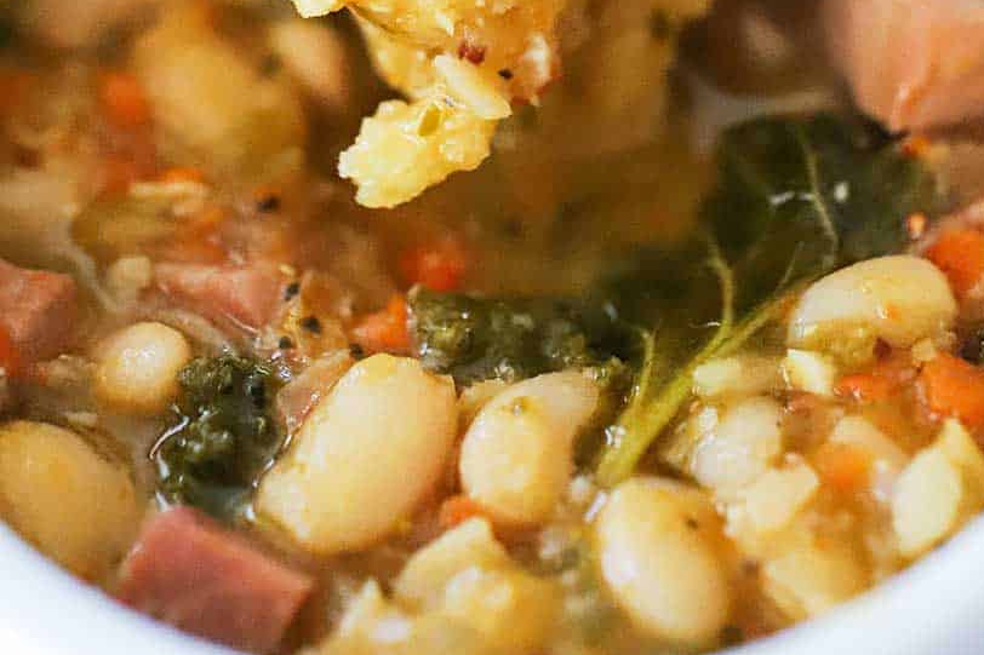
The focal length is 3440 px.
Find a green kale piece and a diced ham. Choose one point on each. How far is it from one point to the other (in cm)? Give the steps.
Green kale piece: at (699, 279), depth ~ 28.4 cm
Diced ham: at (939, 34), depth ~ 28.6 cm
Gap in the image plane ~ 2.9 cm
Depth gap = 28.6 - 28.4 = 0.2 cm
Distance = sqrt(gap in the image plane**2 + depth gap**2) = sqrt(2.9**2 + 0.2**2) = 2.9 cm
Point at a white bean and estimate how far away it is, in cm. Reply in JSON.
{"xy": [364, 455], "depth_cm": 25.6}
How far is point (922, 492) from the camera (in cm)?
24.9
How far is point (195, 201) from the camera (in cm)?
28.5
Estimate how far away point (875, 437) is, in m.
0.26
